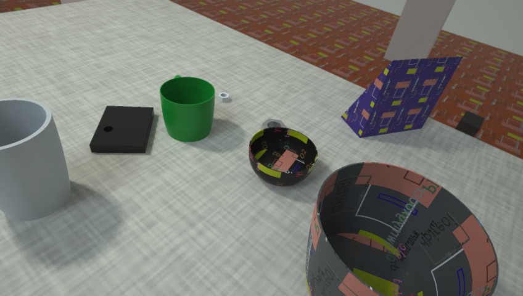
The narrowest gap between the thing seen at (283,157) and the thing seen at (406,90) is 11.4 centimeters.
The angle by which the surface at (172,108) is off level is 90 deg.
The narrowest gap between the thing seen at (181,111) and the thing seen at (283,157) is 6.7 centimeters.
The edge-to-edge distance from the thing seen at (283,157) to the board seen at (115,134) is 13.1 centimeters.
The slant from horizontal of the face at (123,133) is 0 deg.
